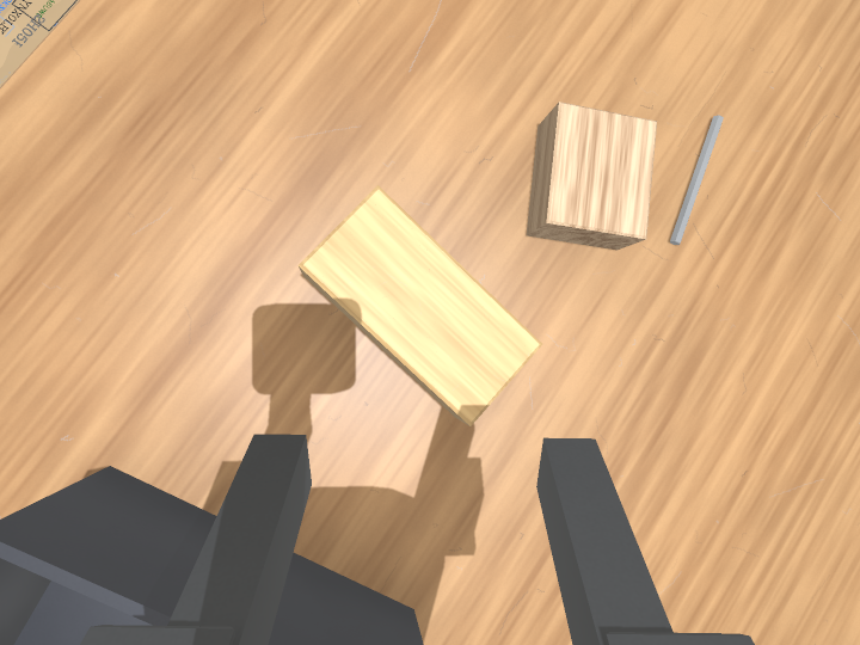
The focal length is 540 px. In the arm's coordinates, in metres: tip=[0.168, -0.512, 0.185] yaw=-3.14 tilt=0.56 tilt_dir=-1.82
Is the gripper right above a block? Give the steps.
Block: pixel (419, 306)
Where the gripper would land: (388, 411)
Gap right in the picture ≈ 0.009 m
Gap up in the picture ≈ 0.043 m
Picture right, in the arm's axes = (cos(yaw), sin(yaw)) = (cos(-3.14), sin(-3.14)) = (-1.000, -0.002)
Picture up, in the arm's axes = (-sin(yaw), cos(yaw)) = (0.002, -1.000)
Move = gap right × picture right + gap up × picture up = 0.009 × (-1.000, -0.002) + 0.043 × (0.002, -1.000) = (-0.009, -0.043) m
Goal = tip + move = (0.168, -0.512) + (-0.009, -0.043) = (0.159, -0.555) m
Distance to move = √((-0.009)² + (-0.043)²) = 0.044 m
Lined up (within 0.02 m)? 0.044 ≥ 0.02, so no
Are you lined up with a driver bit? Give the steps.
Driver bit: pixel (696, 180)
Where the gripper would land: (388, 411)
Gap right in the picture ≈ 0.144 m
Gap up in the picture ≈ 0.110 m
Picture right, in the arm's axes = (cos(yaw), sin(yaw)) = (cos(-3.14), sin(-3.14)) = (-1.000, -0.002)
Picture up, in the arm's axes = (-sin(yaw), cos(yaw)) = (0.002, -1.000)
Move = gap right × picture right + gap up × picture up = 0.144 × (-1.000, -0.002) + 0.110 × (0.002, -1.000) = (-0.144, -0.110) m
Goal = tip + move = (0.168, -0.512) + (-0.144, -0.110) = (0.024, -0.622) m
Distance to move = √((-0.144)² + (-0.110)²) = 0.181 m
Lined up (within 0.02 m)? 0.181 ≥ 0.02, so no
